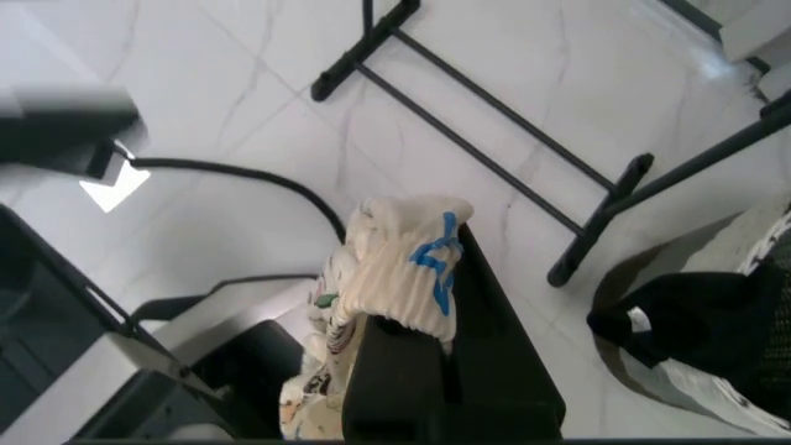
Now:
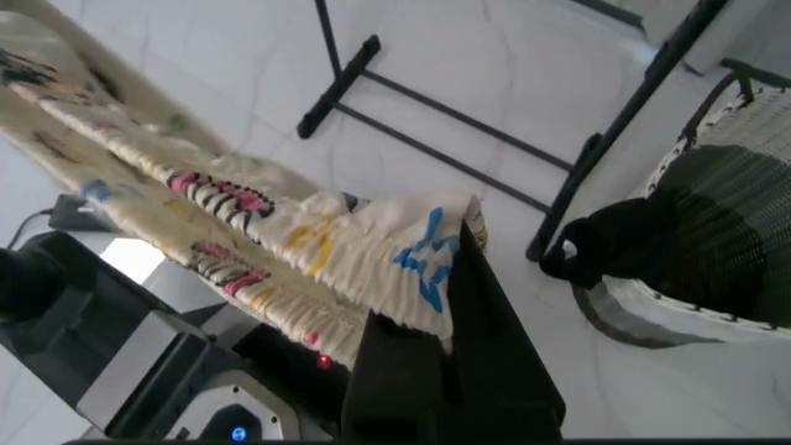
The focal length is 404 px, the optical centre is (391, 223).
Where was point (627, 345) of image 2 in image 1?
[638, 393]
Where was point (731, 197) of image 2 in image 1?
out of view
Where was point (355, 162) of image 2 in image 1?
[372, 139]
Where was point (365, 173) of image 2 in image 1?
[382, 154]
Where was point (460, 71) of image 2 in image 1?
[506, 51]
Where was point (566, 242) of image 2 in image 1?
[636, 310]
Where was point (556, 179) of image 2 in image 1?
[594, 197]
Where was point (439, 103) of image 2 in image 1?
[477, 85]
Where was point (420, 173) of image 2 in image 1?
[445, 165]
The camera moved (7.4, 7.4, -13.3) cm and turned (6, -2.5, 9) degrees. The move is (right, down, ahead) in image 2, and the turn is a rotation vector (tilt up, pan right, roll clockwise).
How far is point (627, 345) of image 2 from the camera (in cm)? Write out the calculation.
Match in image 1: (638, 393)
Lens distortion: small
Without the rotation = (638, 393) rotated by (-6, 2.5, -9) degrees = (705, 405)
Shift in x = 705 - 627 = 78 px
Pixels from centre = 705 - 391 = 314 px
Depth = (focal length × move right - pixels from centre × move ahead) / shift = (404 × 7.4 - 314 × (-13.3)) / 78 = (2989.6 - (-4176.2)) / 78 = 7165.8 / 78 = 91.9 cm
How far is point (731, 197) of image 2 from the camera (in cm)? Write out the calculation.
Match in image 1: out of view, so can't triangulate
Depth ≈ 82.9 cm
